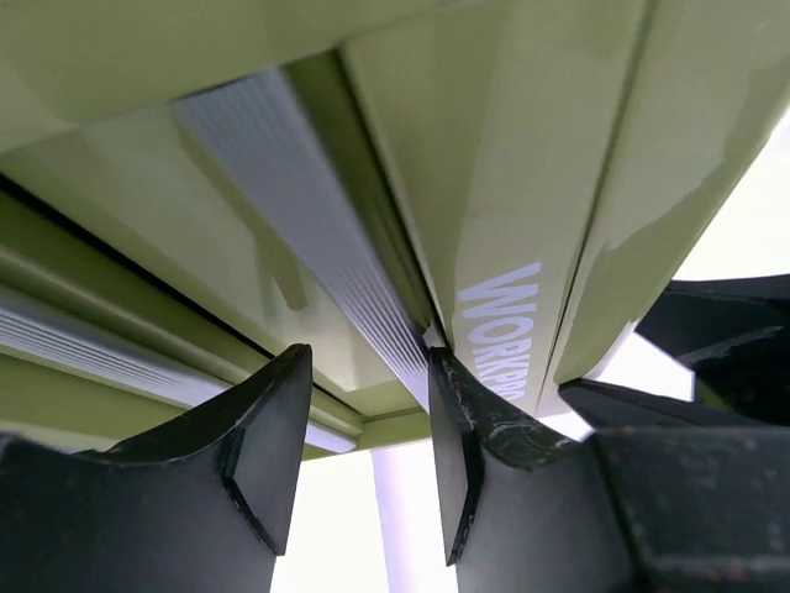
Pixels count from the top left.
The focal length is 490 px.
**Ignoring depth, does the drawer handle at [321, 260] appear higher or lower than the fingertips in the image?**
Higher

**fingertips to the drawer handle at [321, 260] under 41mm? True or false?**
False

